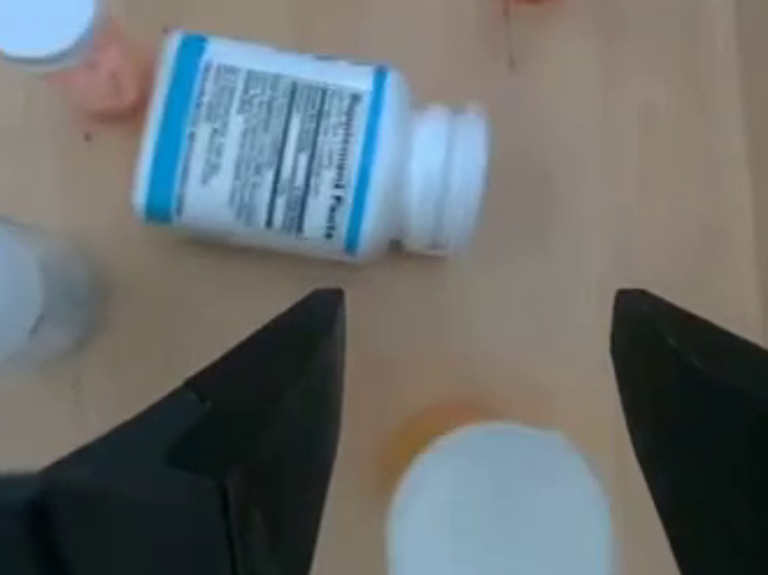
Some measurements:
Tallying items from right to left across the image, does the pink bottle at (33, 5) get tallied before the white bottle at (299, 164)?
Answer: No
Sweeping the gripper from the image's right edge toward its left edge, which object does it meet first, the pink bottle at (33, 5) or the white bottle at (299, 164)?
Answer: The white bottle
